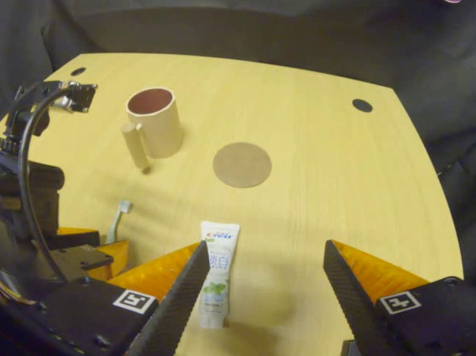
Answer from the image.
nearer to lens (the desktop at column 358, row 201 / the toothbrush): The toothbrush
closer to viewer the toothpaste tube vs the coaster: The toothpaste tube
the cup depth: 304 millimeters
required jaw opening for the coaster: 94 millimeters
